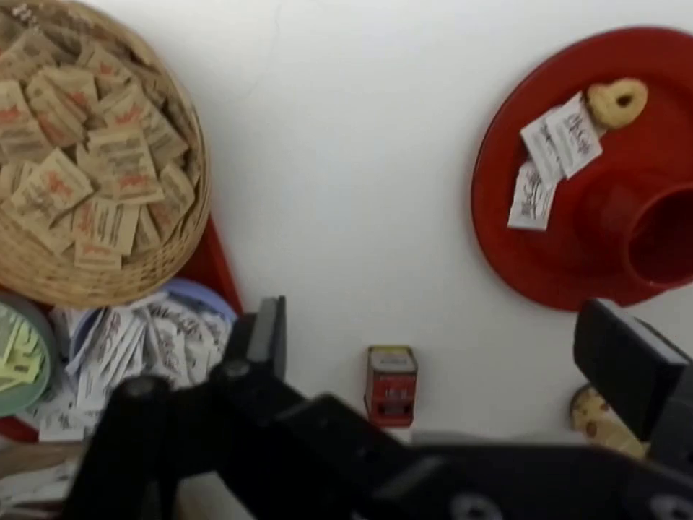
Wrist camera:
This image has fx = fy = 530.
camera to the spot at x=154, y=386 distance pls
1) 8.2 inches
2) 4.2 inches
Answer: 2
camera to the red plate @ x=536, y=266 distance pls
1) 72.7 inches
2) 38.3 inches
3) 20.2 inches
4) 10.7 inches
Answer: 3
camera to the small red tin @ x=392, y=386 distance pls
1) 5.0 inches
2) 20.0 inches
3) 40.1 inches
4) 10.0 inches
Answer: 2
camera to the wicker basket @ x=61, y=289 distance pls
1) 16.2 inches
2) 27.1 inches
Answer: 1
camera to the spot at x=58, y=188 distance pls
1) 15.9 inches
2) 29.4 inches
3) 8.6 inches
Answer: 1
